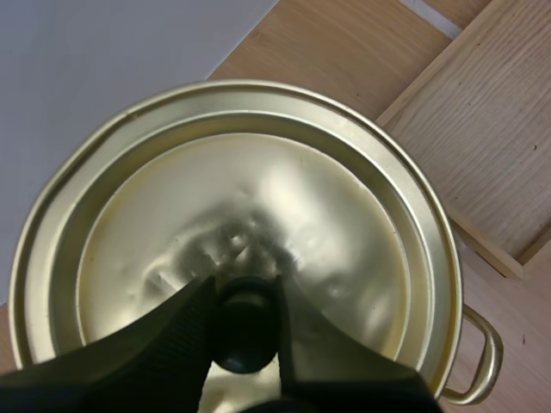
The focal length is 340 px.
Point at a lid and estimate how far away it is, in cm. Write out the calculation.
Position in the image: (238, 178)
Endpoints: (30, 215), (453, 246)
Apparent size = sqrt((453 - 30)**2 + (246 - 215)**2) = 424 px
Physical size ~ 16.2 cm
Distance = focal length * physical size / apparent size = 340 * 16.2 / 424 = 13.0 cm
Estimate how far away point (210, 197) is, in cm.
14.0
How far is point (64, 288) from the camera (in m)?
0.133
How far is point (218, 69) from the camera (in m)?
0.318
